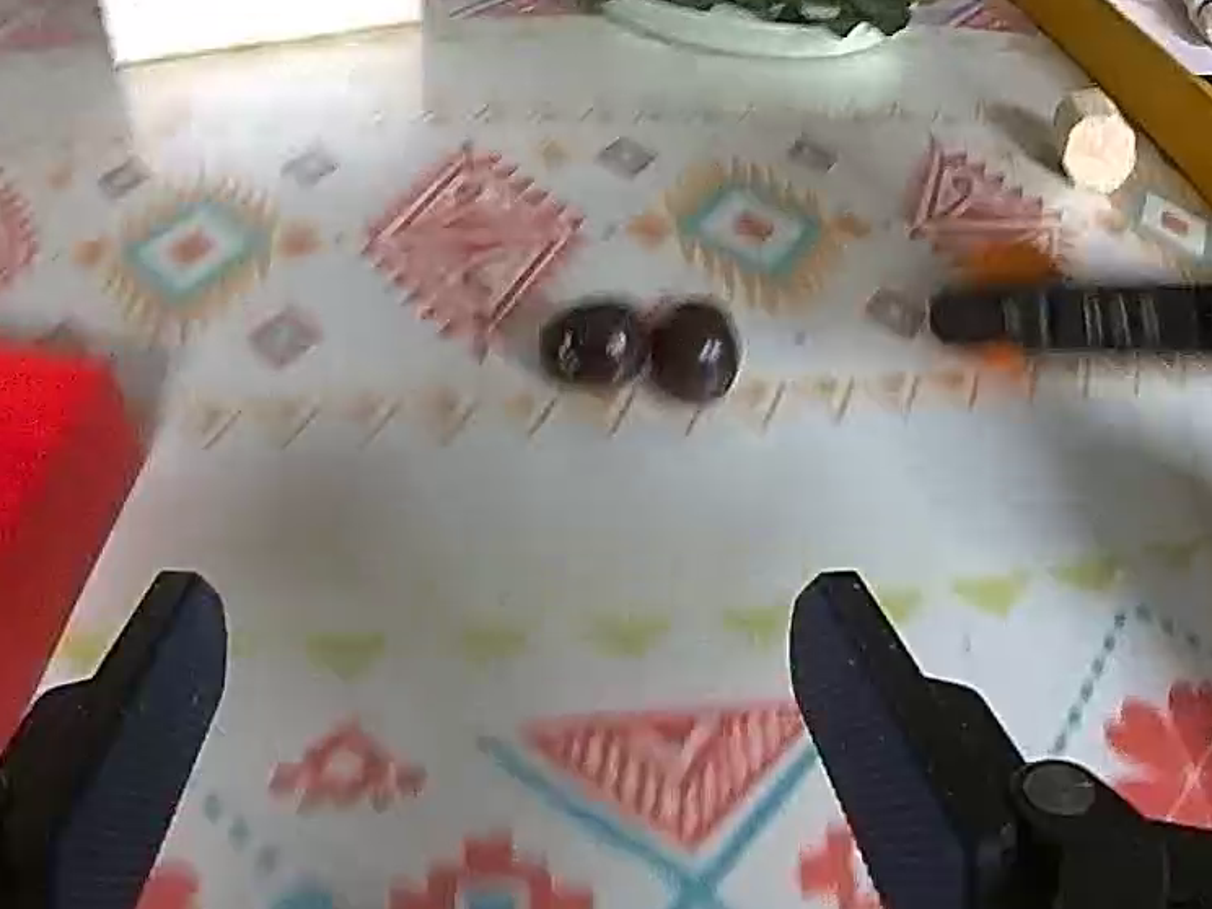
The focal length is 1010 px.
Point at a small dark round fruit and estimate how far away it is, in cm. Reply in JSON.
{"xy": [600, 346], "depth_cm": 25.2}
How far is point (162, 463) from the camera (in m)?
0.247
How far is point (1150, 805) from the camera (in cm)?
17.1
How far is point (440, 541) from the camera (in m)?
0.231
